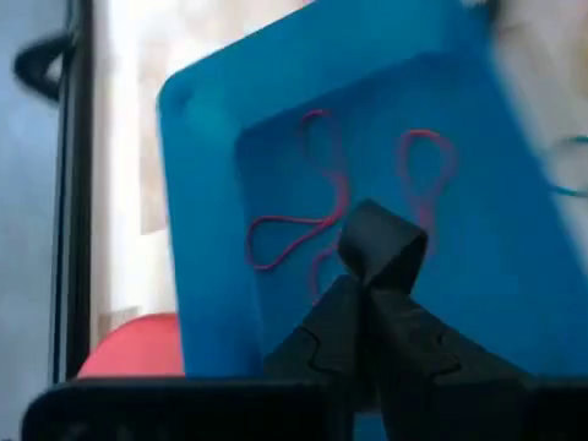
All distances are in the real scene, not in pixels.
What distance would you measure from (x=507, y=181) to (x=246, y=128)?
0.622ft

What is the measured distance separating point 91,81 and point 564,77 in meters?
0.422

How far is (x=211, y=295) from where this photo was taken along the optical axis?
24.0 centimetres

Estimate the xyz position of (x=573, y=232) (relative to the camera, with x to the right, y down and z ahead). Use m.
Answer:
(0.151, 0.006, 0.201)

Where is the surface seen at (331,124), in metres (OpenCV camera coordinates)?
(0.027, -0.069, 0.284)

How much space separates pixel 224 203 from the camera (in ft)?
0.934

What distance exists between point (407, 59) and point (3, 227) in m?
1.986

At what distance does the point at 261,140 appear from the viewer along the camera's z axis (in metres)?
0.307

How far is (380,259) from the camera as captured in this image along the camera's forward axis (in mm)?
100

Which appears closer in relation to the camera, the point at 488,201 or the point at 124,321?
the point at 488,201

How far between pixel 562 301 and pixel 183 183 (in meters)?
0.226

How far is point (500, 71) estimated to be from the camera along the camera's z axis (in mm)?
241

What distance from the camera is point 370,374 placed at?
0.092 metres

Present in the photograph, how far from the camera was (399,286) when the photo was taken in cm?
10.4

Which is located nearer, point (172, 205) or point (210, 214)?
point (172, 205)

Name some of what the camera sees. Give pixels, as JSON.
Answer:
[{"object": "black rubber band", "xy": [382, 243]}]

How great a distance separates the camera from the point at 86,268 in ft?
1.153

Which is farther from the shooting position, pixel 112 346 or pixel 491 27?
pixel 112 346
